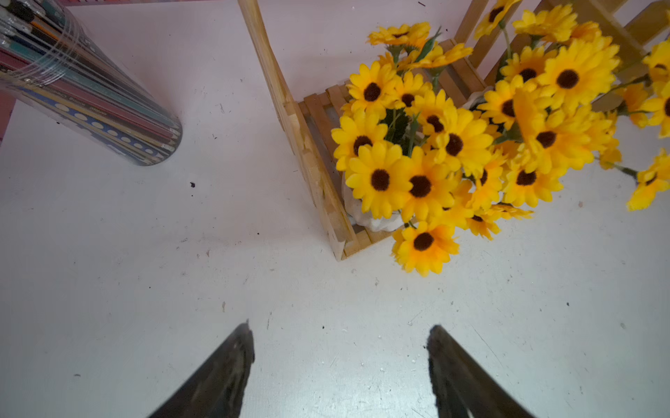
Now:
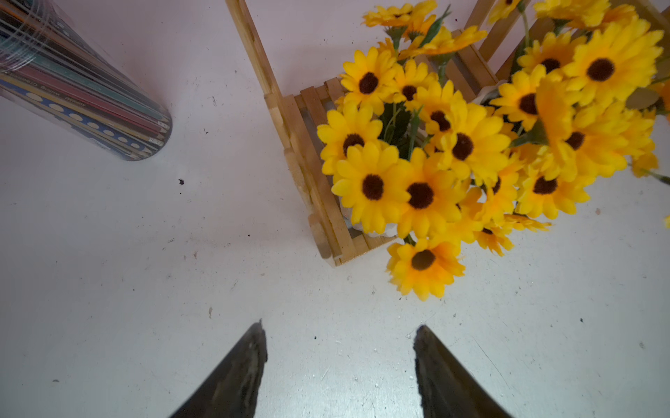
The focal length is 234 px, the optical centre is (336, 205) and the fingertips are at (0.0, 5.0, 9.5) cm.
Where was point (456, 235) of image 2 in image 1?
[451, 221]
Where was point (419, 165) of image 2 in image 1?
[418, 161]
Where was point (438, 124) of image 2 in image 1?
[433, 126]
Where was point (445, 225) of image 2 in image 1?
[441, 211]
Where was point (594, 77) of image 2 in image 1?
[562, 85]
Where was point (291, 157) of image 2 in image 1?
[309, 157]
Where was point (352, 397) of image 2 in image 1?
[359, 381]
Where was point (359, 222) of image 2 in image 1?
[369, 210]
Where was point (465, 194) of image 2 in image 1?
[457, 184]
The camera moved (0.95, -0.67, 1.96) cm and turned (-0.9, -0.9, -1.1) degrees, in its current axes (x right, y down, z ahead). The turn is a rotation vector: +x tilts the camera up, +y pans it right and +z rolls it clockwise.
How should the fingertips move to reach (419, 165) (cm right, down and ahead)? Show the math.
Match in image 1: (418, 161)
Lens distortion: small
With the camera's turn undone = (418, 161) rotated by (0.9, 0.9, 1.1) degrees = (423, 159)
Disparity in y = 159 - 165 = -6 px, too small to triangulate
Depth by eye: about 10.1 cm
Right of the camera = (x - centre x) * depth / focal length = (419 - 336) * 10.1 / 234 = 3.6 cm
Down from the camera = (y - centre y) * depth / focal length = (165 - 205) * 10.1 / 234 = -1.7 cm
From the fingertips = (right, down, depth) - fingertips = (3.6, -1.7, 10.1) - (0.0, 5.0, 9.5) = (3.6, -6.7, 0.6) cm
Between the fingers? no
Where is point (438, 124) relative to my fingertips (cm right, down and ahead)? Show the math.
Match in image 1: (433, 126)
Lens distortion: small
With the camera's turn undone = (433, 126) rotated by (0.9, 0.9, 1.1) degrees = (439, 123)
Disparity in x = 439 - 438 = 1 px, too small to triangulate
Depth by eye: about 11.3 cm
Right of the camera: about 4.9 cm
Down from the camera: about -3.7 cm
From the fingertips = (right, down, depth) - fingertips = (4.9, -3.7, 11.3) - (0.0, 5.0, 9.5) = (4.9, -8.7, 1.8) cm
Between the fingers? no
